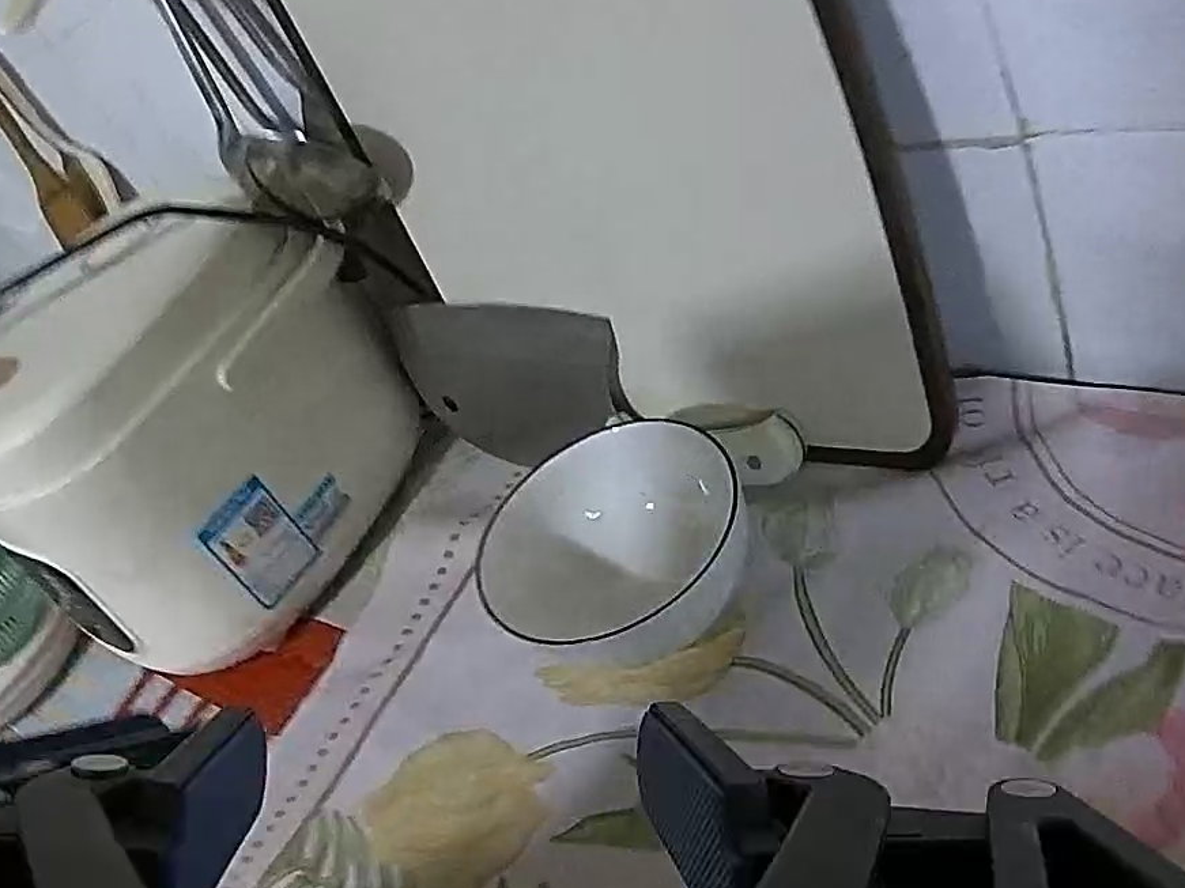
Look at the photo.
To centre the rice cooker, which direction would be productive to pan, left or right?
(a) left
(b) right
a

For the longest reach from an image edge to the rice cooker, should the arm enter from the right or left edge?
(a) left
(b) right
b

